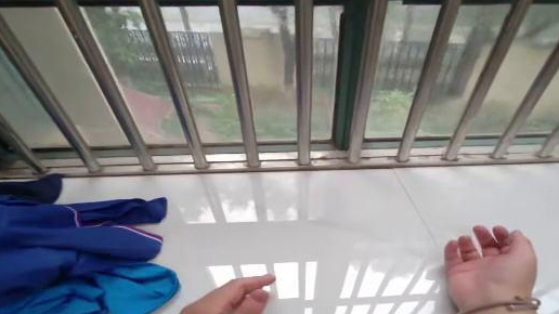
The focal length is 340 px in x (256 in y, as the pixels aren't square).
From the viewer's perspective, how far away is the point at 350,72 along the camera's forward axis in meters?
0.631

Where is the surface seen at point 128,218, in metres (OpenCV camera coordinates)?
(-0.230, 0.126, 0.524)

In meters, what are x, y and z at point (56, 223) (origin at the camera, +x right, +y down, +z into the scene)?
(-0.258, 0.105, 0.401)

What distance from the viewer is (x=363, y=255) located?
1.003m

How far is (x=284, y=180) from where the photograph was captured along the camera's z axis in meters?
0.714

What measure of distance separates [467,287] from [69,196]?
2.183 ft

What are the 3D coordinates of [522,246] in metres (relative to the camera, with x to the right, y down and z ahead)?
(0.279, 0.133, 0.342)

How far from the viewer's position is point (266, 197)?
2.498 feet

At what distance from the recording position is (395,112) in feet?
14.975

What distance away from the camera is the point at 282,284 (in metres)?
1.050

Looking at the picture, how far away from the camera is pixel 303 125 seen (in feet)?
2.088

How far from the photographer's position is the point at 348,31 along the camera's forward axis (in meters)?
0.602

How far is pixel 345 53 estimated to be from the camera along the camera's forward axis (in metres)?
0.623
